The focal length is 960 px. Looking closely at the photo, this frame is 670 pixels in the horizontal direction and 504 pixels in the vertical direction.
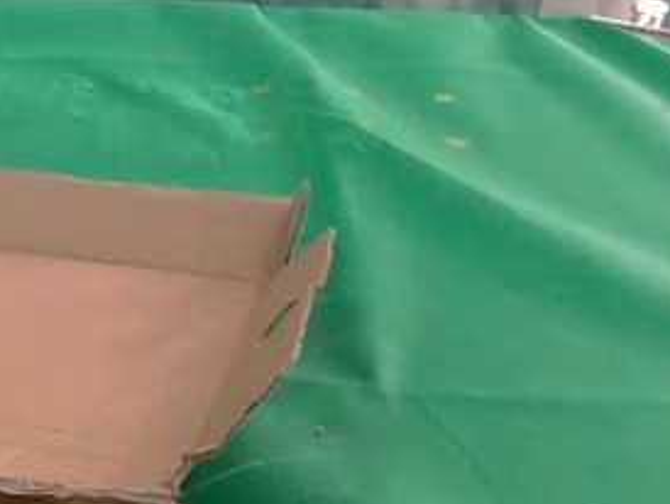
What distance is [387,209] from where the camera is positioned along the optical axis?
0.474 meters

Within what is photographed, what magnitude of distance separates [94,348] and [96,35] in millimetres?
352

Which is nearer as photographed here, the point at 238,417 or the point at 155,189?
the point at 238,417

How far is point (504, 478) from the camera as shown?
0.334m

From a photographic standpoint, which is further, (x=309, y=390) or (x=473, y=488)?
(x=309, y=390)

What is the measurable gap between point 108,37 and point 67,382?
1.236ft

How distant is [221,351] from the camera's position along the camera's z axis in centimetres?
35.1

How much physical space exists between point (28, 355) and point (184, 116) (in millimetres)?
242

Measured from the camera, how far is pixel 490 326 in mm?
403

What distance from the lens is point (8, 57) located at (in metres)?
0.602

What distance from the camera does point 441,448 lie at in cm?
34.2

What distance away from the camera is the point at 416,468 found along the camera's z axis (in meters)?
0.333

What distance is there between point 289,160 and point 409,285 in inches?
4.84

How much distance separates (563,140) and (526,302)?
0.160 meters

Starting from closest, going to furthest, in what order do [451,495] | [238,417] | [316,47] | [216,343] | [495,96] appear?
[238,417], [451,495], [216,343], [495,96], [316,47]

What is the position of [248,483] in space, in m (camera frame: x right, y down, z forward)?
(-0.029, 0.077, 0.321)

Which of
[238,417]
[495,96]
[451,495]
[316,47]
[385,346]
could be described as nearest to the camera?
[238,417]

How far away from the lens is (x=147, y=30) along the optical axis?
64.9cm

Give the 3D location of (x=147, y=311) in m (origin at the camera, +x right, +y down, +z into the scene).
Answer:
(-0.074, 0.024, 0.374)

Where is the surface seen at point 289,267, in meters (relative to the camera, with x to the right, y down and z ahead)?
(-0.019, 0.006, 0.382)

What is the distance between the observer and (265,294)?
380 mm

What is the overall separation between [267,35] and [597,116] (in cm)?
21.9

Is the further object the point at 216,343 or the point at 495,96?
the point at 495,96
